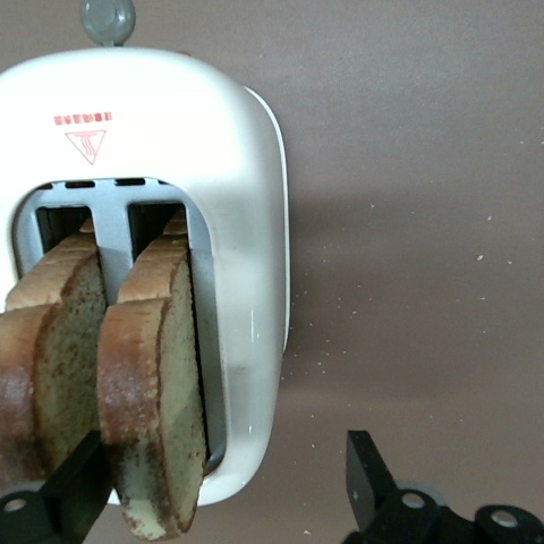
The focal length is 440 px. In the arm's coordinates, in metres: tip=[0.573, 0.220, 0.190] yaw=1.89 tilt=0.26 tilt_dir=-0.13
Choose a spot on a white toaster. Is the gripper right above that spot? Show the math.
White toaster: pixel (219, 149)
Spot straight below the gripper: (244, 386)
Offset right in the picture ≈ -0.007 m
Offset up in the picture ≈ 0.104 m
Picture right, in the arm's axes = (cos(yaw), sin(yaw)) = (cos(1.89), sin(1.89)) = (-0.314, 0.949)
Picture up, in the arm's axes = (-sin(yaw), cos(yaw)) = (-0.949, -0.314)
Move = offset right * picture right + offset up * picture up = -0.007 * (-0.314, 0.949) + 0.104 * (-0.949, -0.314) = (-0.096, -0.039) m
Goal = tip + move = (0.573, 0.220) + (-0.096, -0.039) = (0.477, 0.181) m
Length of the move = sqrt((-0.096)^2 + (-0.039)^2) = 0.104 m
Lined up (within 0.02 m)? 0.104 >= 0.02, so no
